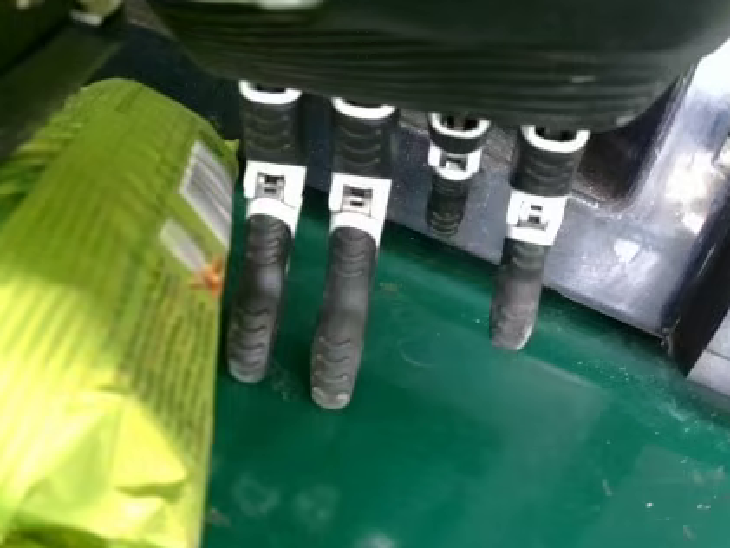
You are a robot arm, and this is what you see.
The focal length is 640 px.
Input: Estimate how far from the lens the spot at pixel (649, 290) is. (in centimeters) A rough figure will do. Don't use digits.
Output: twenty-one centimetres
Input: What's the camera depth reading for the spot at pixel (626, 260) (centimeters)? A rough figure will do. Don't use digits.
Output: twenty-one centimetres
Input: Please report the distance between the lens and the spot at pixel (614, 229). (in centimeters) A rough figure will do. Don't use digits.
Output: twenty-one centimetres
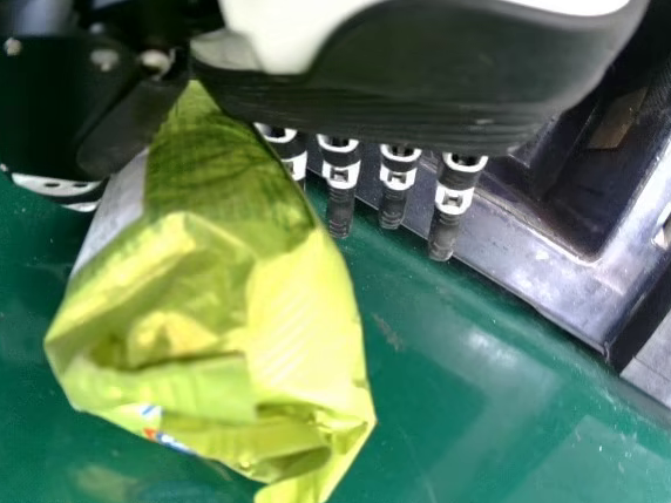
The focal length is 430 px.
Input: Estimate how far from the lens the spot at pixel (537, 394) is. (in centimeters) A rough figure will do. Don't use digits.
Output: sixteen centimetres
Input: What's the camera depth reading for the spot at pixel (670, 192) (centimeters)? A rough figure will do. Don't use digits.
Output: eighteen centimetres
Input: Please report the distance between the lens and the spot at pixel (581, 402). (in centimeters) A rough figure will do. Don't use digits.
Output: seventeen centimetres
